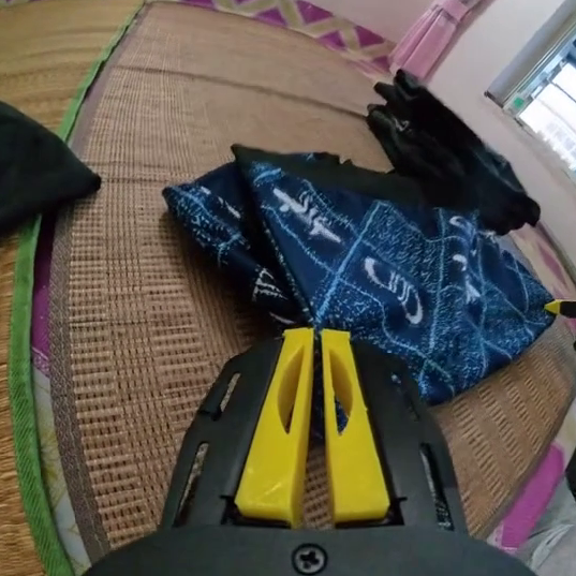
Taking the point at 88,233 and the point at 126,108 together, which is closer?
the point at 88,233

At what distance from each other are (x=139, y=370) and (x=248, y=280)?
4.84 inches

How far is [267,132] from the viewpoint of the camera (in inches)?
21.58

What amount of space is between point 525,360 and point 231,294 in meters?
0.557

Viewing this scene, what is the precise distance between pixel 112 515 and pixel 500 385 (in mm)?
527

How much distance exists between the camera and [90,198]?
0.301 m

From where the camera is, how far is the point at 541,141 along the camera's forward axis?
1.267 meters

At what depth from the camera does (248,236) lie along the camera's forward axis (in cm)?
31.0

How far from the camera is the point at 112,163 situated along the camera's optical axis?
1.130 ft

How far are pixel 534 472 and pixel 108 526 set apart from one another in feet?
1.879

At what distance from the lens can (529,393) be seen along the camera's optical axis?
0.418m

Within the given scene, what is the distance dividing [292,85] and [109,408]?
0.930 m

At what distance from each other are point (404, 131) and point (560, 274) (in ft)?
3.409

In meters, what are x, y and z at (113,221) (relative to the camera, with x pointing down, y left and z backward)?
(-0.076, 0.190, -0.300)

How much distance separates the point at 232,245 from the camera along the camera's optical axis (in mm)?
294

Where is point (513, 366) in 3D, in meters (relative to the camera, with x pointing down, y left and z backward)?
(0.131, -0.406, -0.437)

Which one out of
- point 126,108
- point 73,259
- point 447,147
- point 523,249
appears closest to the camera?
point 73,259

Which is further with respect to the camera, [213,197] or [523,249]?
[523,249]

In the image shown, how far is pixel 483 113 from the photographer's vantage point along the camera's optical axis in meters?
1.523

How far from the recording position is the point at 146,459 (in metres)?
0.190

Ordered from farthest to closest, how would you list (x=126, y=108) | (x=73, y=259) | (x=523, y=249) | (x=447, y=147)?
(x=523, y=249) > (x=447, y=147) > (x=126, y=108) > (x=73, y=259)

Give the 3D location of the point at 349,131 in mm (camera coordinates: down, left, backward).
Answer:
(-409, -148, -724)

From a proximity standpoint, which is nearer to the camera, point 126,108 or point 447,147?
point 126,108
